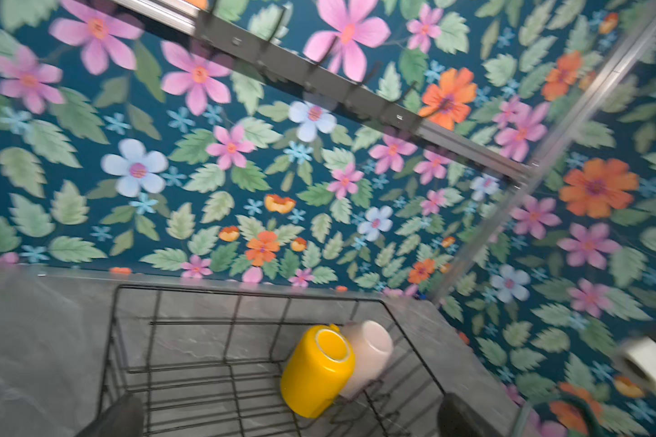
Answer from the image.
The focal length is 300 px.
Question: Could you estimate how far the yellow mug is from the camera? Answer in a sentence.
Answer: The yellow mug appears at a camera distance of 38.9 centimeters.

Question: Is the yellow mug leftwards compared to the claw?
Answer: nope

